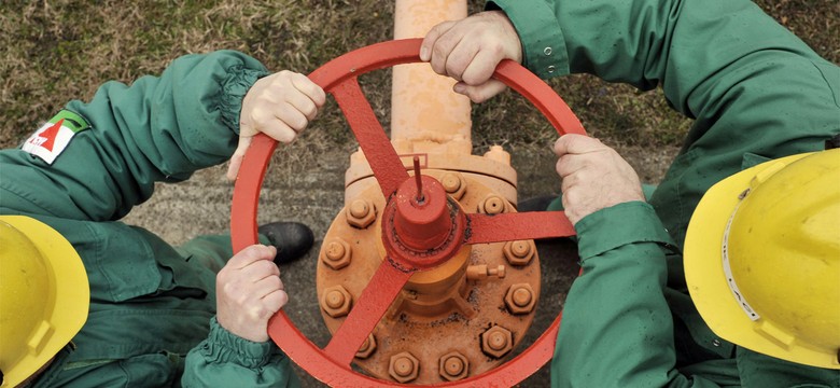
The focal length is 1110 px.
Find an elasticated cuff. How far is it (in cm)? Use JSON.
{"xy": [620, 229], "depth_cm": 133.0}
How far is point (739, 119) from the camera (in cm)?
143.9
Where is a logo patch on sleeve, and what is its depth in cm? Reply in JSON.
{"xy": [55, 136], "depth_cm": 156.3}
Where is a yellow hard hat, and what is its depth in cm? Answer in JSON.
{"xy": [771, 259], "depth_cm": 117.8}
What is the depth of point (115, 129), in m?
1.590
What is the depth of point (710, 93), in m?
1.476
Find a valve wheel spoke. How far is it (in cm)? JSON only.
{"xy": [371, 136], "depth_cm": 137.4}
